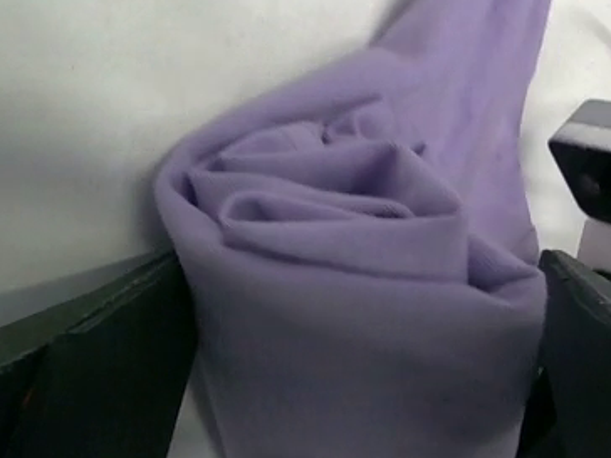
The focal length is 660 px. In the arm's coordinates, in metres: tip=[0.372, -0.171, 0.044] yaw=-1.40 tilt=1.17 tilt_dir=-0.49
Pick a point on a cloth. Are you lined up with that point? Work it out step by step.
Cloth: at (346, 215)
Where the gripper would land if lowered vertically: (367, 260)
Error right in the picture ≈ -0.009 m
Error up in the picture ≈ 0.011 m
Picture right, in the arm's axes = (cos(yaw), sin(yaw)) = (cos(-1.40), sin(-1.40)) = (0.170, -0.985)
Picture up, in the arm's axes = (-sin(yaw), cos(yaw)) = (0.985, 0.170)
Move = error right × picture right + error up × picture up = -0.009 × (0.170, -0.985) + 0.011 × (0.985, 0.170) = (0.009, 0.011) m
Target = tip + move = (0.372, -0.171) + (0.009, 0.011) = (0.381, -0.160) m
Length of the move = √(0.009² + 0.011²) = 0.014 m
Lined up (within 0.02 m)? 0.014 < 0.02, so yes
